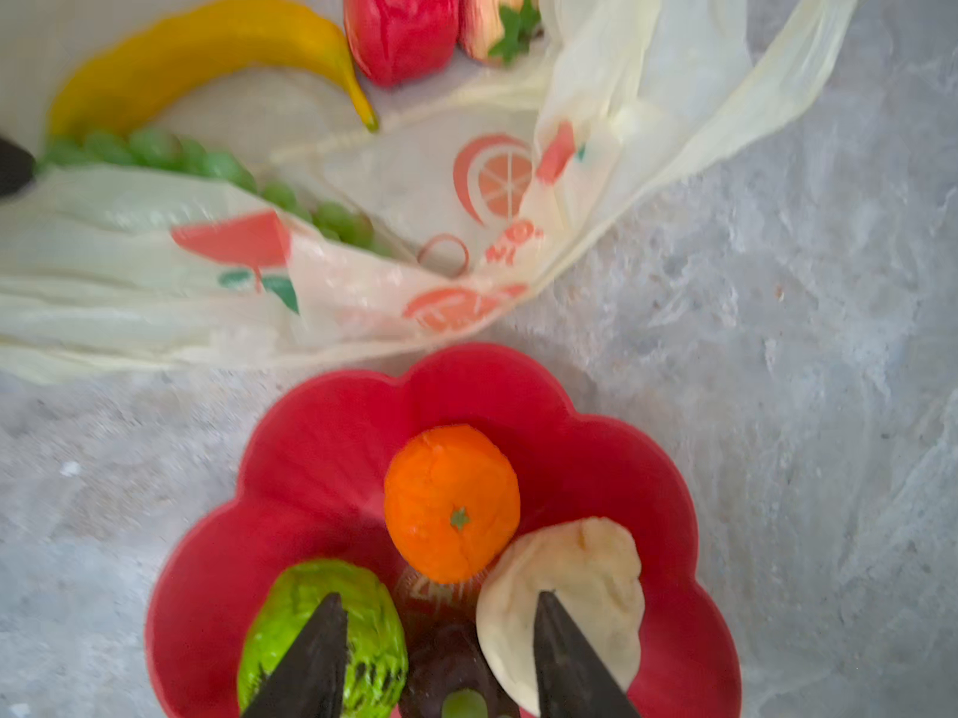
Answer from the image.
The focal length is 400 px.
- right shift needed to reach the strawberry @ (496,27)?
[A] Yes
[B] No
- [A]
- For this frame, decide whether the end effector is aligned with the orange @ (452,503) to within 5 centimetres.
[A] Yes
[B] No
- [A]
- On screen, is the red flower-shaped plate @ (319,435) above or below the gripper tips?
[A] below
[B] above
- [B]
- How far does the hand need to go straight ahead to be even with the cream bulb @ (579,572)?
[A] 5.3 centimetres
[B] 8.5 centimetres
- [A]
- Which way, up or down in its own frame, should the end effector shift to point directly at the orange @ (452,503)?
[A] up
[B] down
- [B]
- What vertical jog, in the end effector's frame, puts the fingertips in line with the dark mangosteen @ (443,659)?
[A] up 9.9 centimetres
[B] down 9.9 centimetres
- [B]
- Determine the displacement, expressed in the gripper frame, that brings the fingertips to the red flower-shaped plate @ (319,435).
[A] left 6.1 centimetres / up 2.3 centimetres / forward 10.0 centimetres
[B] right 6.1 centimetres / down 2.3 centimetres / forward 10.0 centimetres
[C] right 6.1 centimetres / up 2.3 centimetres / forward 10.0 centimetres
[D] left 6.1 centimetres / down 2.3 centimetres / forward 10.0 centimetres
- [D]
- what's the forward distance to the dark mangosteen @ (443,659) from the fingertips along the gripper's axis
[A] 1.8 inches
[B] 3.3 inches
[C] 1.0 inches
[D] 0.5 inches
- [A]
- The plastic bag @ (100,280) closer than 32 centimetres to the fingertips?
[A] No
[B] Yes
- [B]
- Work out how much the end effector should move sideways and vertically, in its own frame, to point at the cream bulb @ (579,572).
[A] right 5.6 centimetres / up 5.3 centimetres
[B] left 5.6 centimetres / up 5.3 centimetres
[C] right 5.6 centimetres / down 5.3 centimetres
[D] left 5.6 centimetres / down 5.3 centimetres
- [C]
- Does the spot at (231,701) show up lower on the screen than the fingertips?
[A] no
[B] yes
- [B]
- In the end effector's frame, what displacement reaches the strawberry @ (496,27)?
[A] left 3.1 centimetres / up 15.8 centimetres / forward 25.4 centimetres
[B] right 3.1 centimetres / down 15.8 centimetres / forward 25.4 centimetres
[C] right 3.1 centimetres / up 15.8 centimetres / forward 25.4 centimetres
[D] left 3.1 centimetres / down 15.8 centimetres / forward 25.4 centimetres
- [C]
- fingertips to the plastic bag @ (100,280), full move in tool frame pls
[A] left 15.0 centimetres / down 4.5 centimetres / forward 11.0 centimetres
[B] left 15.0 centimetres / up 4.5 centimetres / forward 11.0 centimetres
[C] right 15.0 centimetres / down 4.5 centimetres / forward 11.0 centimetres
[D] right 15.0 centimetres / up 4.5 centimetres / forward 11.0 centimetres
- [B]
